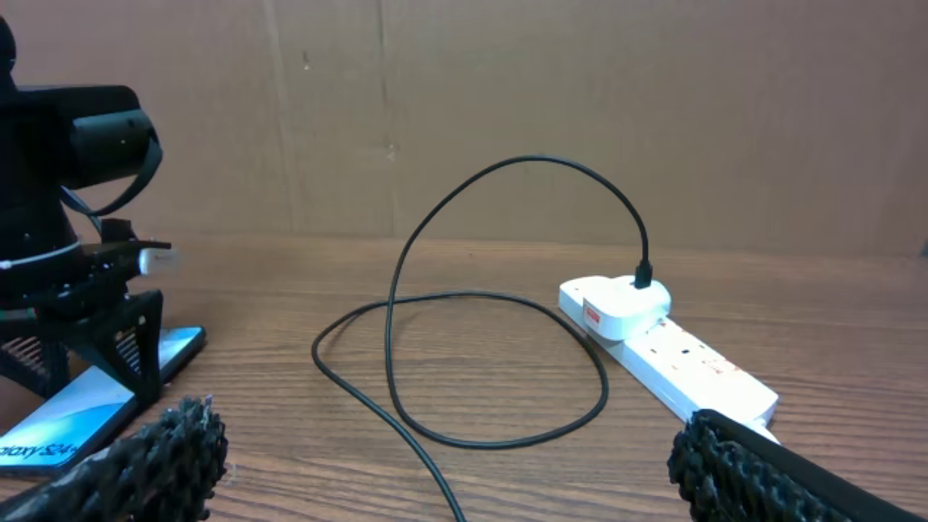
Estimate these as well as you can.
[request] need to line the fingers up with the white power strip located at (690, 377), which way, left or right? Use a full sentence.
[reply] The side of the gripper that the white power strip located at (690, 377) is on is the right.
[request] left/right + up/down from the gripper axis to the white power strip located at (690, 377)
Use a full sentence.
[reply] The alignment correction needed for the white power strip located at (690, 377) in gripper coordinates is 16.7 centimeters to the right and 14.9 centimeters down.
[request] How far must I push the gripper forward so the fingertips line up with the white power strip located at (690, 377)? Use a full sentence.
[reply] The forward offset of the white power strip located at (690, 377) from the gripper's fingertips along the tool axis is 20.4 centimeters.
